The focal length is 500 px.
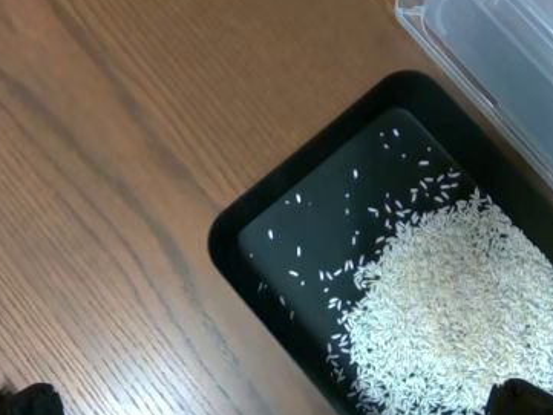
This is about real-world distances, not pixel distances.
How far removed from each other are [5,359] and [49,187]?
0.124m

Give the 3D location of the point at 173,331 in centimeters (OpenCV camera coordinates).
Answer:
(-7.1, 8.6, 34.0)

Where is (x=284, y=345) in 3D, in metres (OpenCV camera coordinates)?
(0.005, 0.094, 0.335)

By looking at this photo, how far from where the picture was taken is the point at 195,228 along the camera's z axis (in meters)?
0.353

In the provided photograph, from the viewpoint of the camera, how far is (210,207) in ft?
1.168

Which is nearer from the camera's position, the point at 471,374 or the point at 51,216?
the point at 471,374

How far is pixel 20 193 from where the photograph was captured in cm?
36.1

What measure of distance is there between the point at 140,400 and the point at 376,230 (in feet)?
0.655

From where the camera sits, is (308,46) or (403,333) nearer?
(403,333)

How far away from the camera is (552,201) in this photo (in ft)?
1.142

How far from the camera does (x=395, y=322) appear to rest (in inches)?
13.21

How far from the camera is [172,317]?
342 millimetres

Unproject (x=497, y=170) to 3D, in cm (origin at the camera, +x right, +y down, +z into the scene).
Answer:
(15.1, -2.5, 34.3)

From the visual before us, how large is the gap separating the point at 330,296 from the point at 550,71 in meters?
0.196

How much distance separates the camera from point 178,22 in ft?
1.261

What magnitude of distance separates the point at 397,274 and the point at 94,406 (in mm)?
226

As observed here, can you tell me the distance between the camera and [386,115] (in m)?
0.363

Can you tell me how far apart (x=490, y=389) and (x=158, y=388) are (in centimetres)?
22.4

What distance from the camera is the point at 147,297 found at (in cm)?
34.4

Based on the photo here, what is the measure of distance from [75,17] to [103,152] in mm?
111
